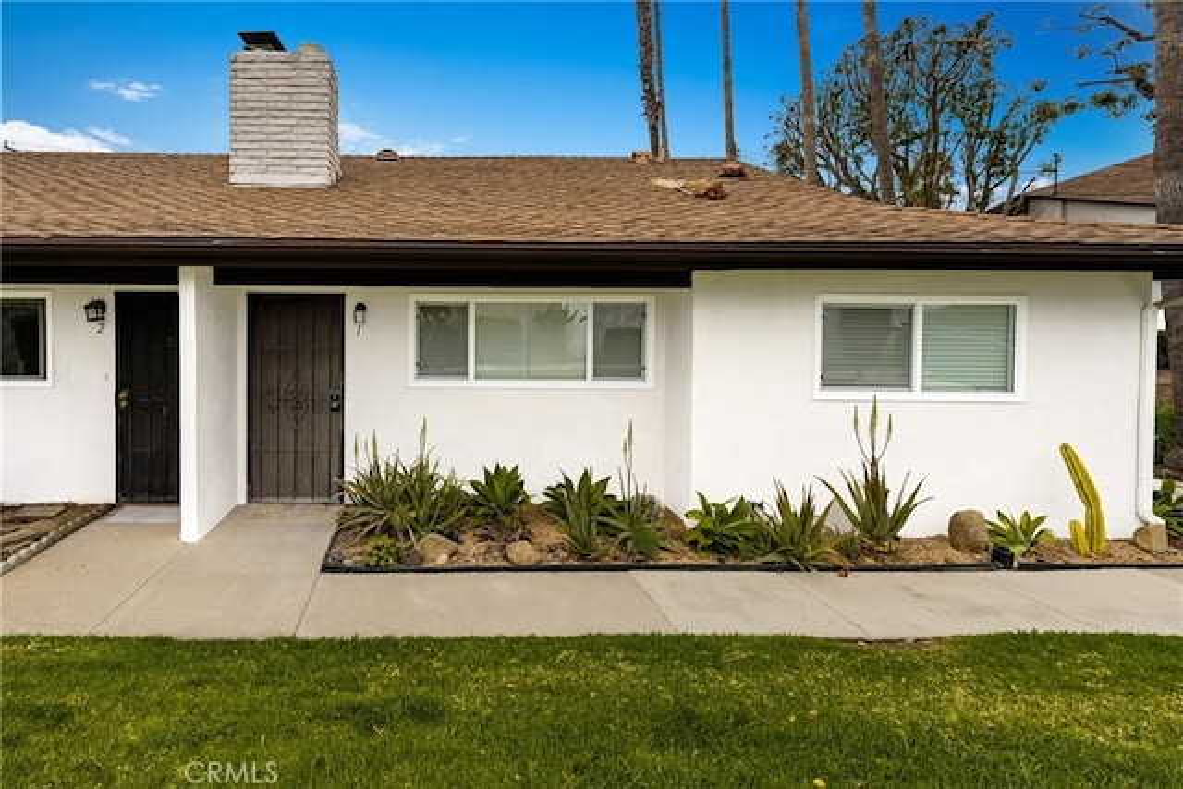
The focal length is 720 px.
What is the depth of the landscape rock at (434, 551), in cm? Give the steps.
Endpoints: (414, 547), (458, 547)
True size ≈ 37.2 cm
Size in pixels = 458 − 414 = 44 px
Depth = focal length × true size / size in pixels = 720 × 37.2 / 44 = 608.7 cm
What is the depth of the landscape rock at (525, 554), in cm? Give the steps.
Endpoints: (504, 552), (540, 552)
True size ≈ 30.0 cm
Size in pixels = 540 − 504 = 36 px
Depth = focal length × true size / size in pixels = 720 × 30.0 / 36 = 600.0 cm
